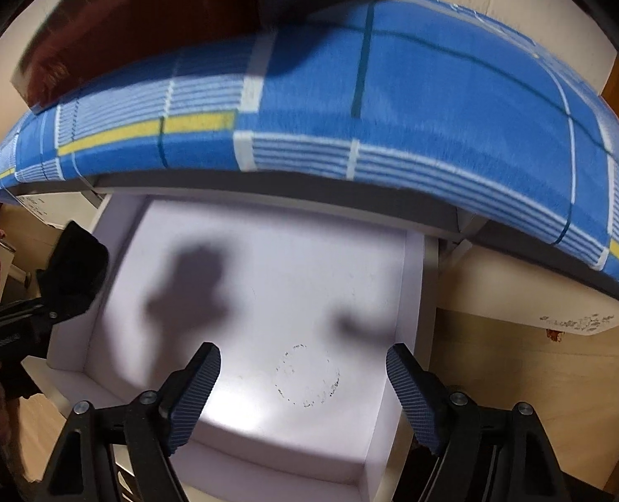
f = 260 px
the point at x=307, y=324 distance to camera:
0.277 metres
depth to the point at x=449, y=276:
0.265 metres
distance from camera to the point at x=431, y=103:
0.067 metres
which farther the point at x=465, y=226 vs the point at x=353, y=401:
The point at x=353, y=401
